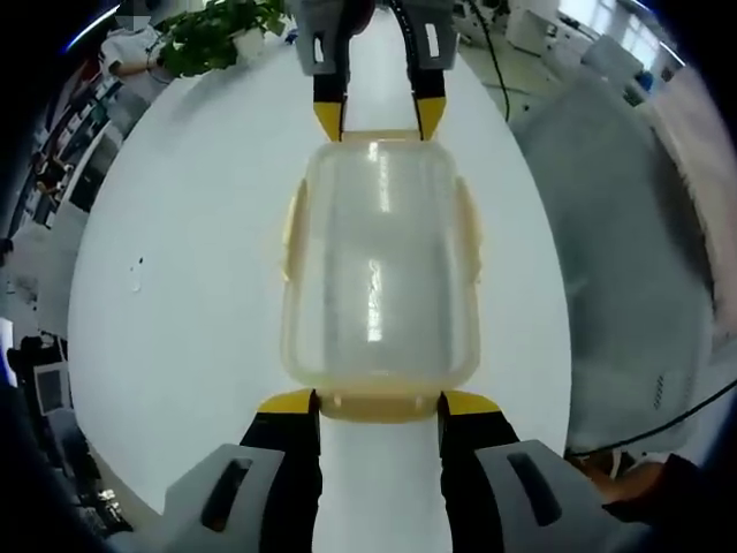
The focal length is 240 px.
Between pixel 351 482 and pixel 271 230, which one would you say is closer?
pixel 351 482

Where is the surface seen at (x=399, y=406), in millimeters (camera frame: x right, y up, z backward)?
(11, -64, -108)

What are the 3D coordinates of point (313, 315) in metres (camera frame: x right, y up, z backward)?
(-0.047, -0.029, -0.180)

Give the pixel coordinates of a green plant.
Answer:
(219, 30)

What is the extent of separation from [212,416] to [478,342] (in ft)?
0.965

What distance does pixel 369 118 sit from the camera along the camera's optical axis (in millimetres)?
289

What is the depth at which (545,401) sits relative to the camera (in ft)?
0.594

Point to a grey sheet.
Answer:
(622, 254)

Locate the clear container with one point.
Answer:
[380, 277]

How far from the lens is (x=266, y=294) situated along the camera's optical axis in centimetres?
23.0

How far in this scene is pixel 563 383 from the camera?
0.603ft

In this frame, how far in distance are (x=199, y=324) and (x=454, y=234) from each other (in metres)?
0.284

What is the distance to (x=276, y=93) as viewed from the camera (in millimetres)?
334

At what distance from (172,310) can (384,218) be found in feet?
0.944

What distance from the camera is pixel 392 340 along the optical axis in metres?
0.172

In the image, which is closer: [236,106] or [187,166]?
[187,166]

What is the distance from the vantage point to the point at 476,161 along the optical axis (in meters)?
0.259

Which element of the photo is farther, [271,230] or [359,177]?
[271,230]

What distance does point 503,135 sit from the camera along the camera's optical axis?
0.891ft

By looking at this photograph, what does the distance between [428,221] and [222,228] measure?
0.793 feet

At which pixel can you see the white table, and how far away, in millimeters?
(196,300), 233 millimeters
